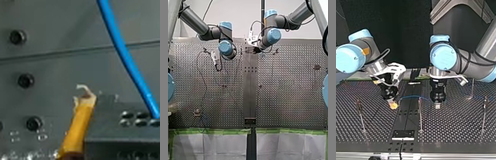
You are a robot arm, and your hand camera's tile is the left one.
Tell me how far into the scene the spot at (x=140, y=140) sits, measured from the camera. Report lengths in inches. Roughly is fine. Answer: Around 4 inches.
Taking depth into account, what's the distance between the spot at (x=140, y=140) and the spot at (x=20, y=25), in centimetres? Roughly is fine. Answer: roughly 23 centimetres
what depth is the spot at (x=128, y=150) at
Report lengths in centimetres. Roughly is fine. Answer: Depth: 11 centimetres.
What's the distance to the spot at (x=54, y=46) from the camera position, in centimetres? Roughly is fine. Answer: Somewhere near 32 centimetres.
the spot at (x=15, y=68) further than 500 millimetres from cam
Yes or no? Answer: no
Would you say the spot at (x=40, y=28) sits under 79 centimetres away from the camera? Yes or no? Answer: yes
